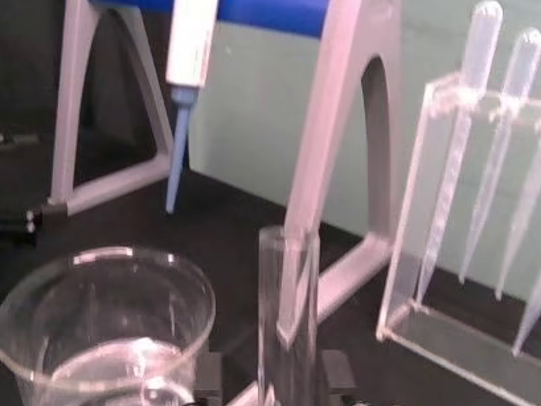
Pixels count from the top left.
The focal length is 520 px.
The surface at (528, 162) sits 66.7 centimeters from the camera.
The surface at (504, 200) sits 69.8 centimeters from the camera.
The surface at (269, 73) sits 86.1 centimeters from the camera.
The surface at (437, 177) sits 33.0 centimeters from the camera.
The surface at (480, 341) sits 38.2 centimeters from the camera.
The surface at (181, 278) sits 26.1 centimeters from the camera.
